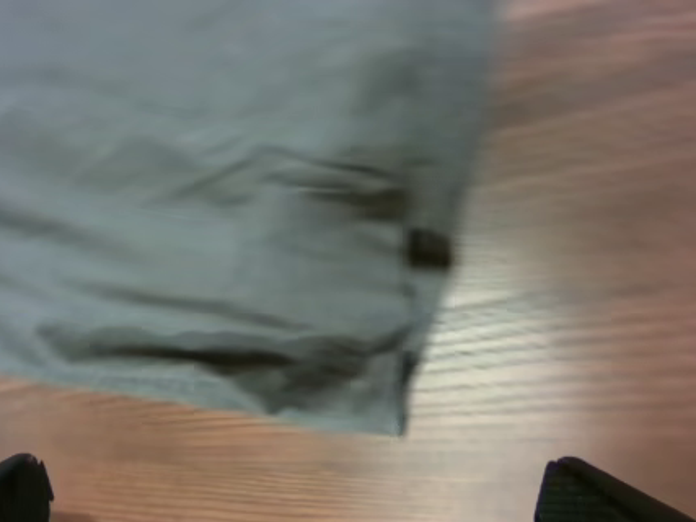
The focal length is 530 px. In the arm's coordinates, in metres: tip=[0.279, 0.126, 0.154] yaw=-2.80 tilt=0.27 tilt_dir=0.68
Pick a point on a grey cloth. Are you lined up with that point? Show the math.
Grey cloth: at (119, 193)
Going straight down, the gripper lands at: (391, 193)
Gap right in the image ≈ -0.138 m
Gap up in the image ≈ -0.013 m
Image right, in the arm's axes = (cos(yaw), sin(yaw)) = (cos(-2.80), sin(-2.80)) = (-0.942, -0.335)
Image up, in the arm's axes = (-sin(yaw), cos(yaw)) = (0.335, -0.942)
Move = gap right · image right + gap up · image up = -0.138 · (-0.942, -0.335) + (-0.013) · (0.335, -0.942) = (0.126, 0.058) m
Target = tip + move = (0.279, 0.126) + (0.126, 0.058) = (0.405, 0.184) m
Distance to move = √(0.126² + 0.058²) = 0.139 m
Lined up (within 0.02 m)? 0.139 ≥ 0.02, so no
